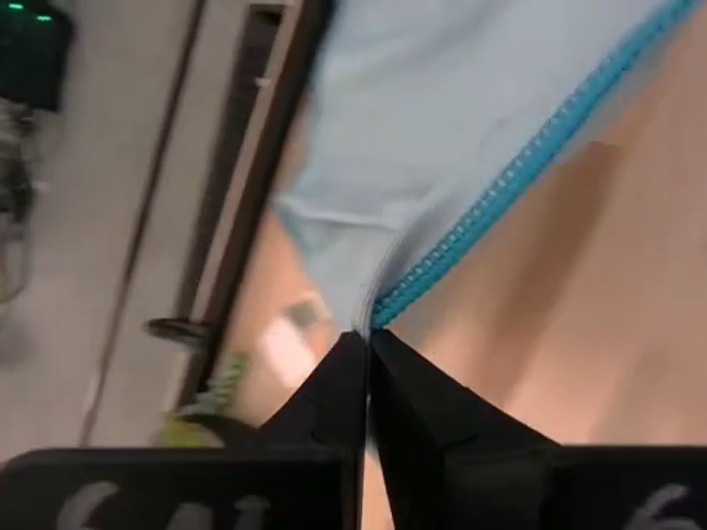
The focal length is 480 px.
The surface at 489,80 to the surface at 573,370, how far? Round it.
approx. 18 cm
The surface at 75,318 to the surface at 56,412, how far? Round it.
approx. 51 cm
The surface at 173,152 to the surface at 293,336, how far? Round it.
approx. 163 cm
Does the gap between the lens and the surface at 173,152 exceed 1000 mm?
yes
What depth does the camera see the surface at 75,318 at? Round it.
approx. 216 cm
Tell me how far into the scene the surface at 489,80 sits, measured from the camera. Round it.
approx. 30 cm
